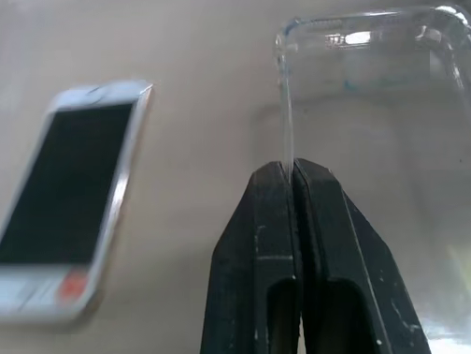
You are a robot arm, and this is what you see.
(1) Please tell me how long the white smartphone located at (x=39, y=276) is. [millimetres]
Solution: 121
